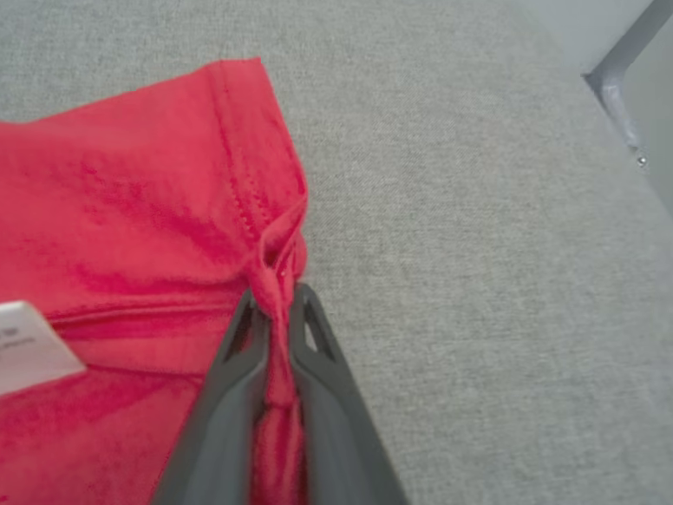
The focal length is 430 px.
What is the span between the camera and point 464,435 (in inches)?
5.21

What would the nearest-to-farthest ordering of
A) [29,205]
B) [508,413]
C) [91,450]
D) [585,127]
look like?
[91,450]
[29,205]
[508,413]
[585,127]

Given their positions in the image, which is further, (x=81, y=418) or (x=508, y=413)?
(x=508, y=413)

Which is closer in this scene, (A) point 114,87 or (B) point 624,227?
(A) point 114,87

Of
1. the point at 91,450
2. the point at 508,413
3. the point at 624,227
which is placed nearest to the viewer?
the point at 91,450

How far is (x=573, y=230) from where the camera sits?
0.622ft

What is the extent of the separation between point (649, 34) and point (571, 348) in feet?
2.50

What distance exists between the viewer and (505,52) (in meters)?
0.25

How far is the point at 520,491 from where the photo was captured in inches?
5.11

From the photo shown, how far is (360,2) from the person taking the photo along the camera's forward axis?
0.23 m

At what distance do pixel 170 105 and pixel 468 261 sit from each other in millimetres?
120

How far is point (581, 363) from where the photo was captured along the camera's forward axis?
157 millimetres

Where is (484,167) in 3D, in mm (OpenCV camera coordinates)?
(61, -36, 192)

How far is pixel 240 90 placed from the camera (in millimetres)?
151

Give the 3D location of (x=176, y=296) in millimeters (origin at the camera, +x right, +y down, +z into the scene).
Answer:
(-43, 12, 111)

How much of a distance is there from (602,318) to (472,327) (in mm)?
54

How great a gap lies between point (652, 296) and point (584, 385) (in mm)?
58

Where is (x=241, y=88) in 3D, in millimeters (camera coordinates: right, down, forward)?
(-34, -59, 151)

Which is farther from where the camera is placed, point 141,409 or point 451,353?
point 451,353

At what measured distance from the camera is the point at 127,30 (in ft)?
0.58

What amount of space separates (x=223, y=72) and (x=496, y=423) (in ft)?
0.49

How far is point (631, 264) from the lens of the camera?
0.626 ft
